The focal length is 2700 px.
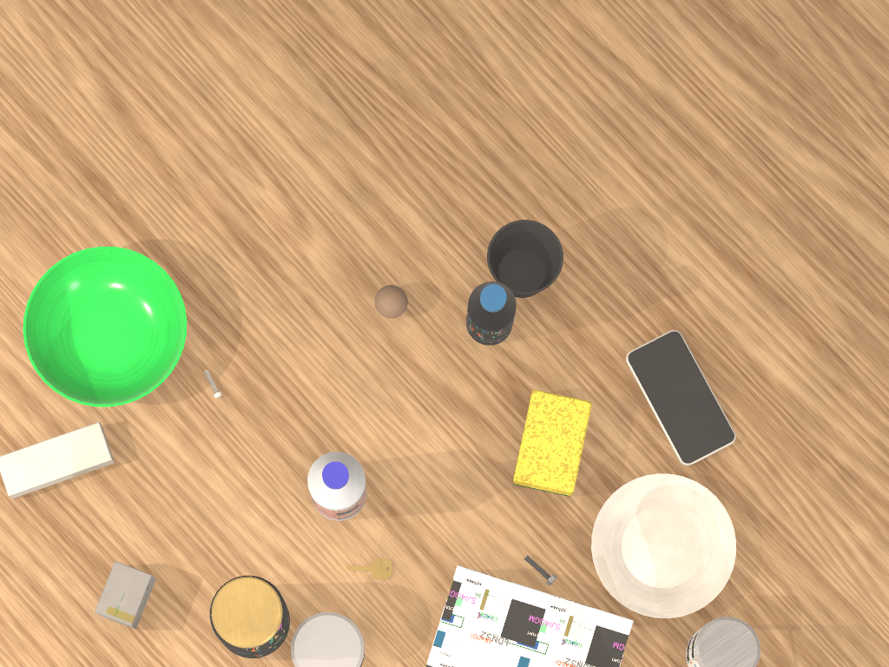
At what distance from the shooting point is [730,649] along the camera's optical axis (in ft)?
9.963

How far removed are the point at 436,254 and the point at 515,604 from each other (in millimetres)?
439

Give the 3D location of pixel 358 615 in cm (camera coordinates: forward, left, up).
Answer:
(314.8, 10.0, -32.9)

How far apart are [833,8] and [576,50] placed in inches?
12.62

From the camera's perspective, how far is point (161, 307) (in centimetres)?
319.5

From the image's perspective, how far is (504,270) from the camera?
3223mm

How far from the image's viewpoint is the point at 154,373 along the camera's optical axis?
3173 mm

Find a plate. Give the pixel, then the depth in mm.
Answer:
[663, 545], 3164 mm

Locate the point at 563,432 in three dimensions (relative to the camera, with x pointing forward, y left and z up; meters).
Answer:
(3.152, -0.138, -0.115)

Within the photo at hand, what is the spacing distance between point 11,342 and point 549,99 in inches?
27.87

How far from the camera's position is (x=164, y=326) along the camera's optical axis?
10.476ft

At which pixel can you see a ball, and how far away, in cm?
(391, 301), 317.8 cm

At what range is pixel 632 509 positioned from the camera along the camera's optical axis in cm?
316.8

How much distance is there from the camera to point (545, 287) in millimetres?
3138

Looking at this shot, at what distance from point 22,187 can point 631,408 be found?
2.547ft

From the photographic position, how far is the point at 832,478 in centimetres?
318.6
